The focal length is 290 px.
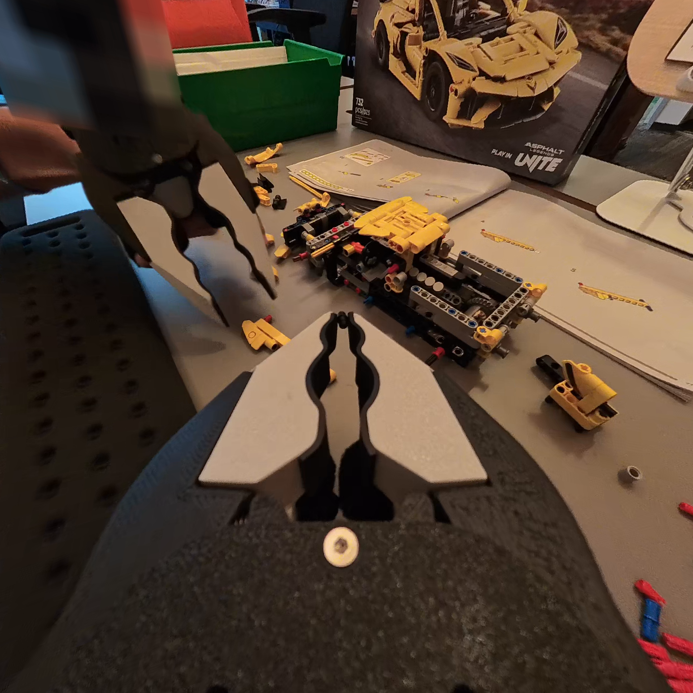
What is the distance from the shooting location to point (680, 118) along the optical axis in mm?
2380

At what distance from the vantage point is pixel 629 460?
0.181 metres

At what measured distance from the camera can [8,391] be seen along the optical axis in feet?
0.612

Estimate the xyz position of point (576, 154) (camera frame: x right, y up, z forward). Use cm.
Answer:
(30.6, 25.5, 38.6)

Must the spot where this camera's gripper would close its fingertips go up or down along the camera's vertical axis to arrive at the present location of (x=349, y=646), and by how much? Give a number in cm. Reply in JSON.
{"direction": "down", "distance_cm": 5.6}

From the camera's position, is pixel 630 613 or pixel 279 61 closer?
pixel 630 613

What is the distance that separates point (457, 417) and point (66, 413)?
8.87 inches

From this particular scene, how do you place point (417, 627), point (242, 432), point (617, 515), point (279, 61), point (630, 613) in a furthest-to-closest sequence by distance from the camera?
1. point (279, 61)
2. point (617, 515)
3. point (630, 613)
4. point (242, 432)
5. point (417, 627)

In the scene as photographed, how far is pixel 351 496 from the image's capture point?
16.9 centimetres

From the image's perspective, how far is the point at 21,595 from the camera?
126 millimetres

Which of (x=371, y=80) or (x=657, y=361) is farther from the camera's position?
(x=371, y=80)

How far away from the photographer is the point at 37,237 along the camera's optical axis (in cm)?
29.4

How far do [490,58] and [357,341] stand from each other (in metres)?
0.489

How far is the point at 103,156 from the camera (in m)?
0.181

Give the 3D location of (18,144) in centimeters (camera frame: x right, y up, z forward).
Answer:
(-24.4, 15.1, 21.6)

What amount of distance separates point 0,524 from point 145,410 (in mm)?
75

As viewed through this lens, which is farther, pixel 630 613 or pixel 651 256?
pixel 651 256

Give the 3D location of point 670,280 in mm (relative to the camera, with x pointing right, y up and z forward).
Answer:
(315, 64, 283)

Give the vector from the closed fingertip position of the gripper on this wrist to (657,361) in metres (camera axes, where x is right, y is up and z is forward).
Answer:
(0.240, -0.027, 0.071)

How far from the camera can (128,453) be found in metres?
0.164

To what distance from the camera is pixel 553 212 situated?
1.170 feet

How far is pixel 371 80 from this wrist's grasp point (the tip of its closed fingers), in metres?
0.553

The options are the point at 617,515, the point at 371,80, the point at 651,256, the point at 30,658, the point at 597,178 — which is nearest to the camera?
the point at 30,658

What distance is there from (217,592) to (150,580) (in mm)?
11

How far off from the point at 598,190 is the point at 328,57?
48.4 cm

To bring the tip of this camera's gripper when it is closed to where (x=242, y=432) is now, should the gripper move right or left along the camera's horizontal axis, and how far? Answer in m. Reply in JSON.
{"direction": "left", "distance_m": 0.026}

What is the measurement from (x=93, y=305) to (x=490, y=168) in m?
0.481
